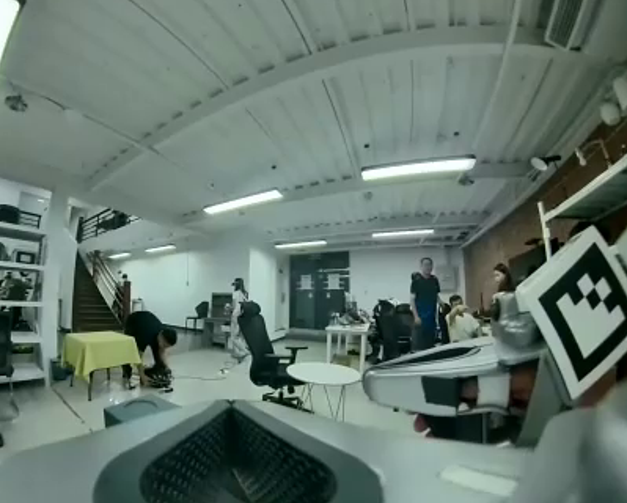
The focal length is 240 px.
From this vantage point, how far off is point (296, 142)? Roughly is fine. Spell it out.
nine feet
Taking depth into account, what's the distance between the box located at (131, 411) and point (220, 223)? Roughly is fine. Spell it out.
sixteen feet
Using depth, how far is point (245, 242) from point (203, 296)? Roughly is fine. Spell it out.
five feet
Judge whether point (275, 233) lies more than 8 feet away from the camera. Reply YES or NO.
YES
Give me the range from the camera to the box located at (131, 411). Roughly is fine. Spell it out.
one foot
is point (245, 242) further away than 8 feet from cam
Reply YES or NO.
YES
Point (203, 296) is further than point (381, 118) by how much? Roughly is fine. Spell it out.
nine feet
Assess if point (220, 223) is at a larger distance from the camera than point (129, 393). Reply YES or NO.
YES
